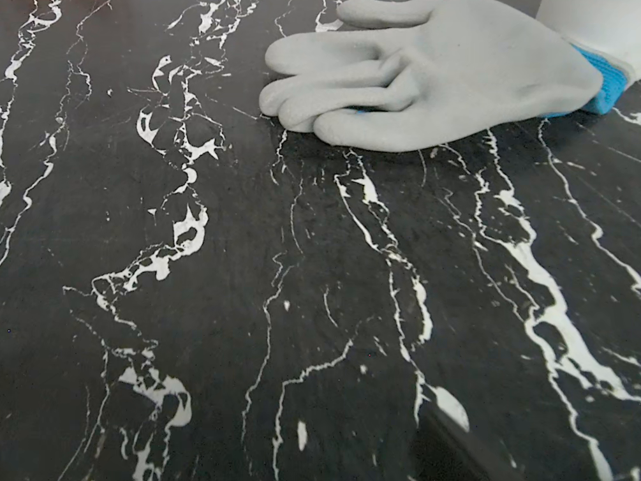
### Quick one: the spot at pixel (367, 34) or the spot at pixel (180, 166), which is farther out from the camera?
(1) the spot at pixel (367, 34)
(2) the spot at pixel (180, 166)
(1)

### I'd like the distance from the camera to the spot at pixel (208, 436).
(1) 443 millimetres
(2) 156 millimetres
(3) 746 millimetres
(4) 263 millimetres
(2)

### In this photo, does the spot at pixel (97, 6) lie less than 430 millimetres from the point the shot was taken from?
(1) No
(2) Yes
(2)

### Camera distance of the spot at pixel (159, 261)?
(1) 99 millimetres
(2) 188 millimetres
(2)

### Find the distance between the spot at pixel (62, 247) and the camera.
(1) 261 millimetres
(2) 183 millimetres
(2)

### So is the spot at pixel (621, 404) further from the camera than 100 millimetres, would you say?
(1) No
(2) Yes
(2)

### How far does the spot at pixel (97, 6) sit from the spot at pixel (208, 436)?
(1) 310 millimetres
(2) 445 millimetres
(1)

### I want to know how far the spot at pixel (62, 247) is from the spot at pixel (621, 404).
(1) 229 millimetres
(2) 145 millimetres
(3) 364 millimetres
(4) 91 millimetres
(1)

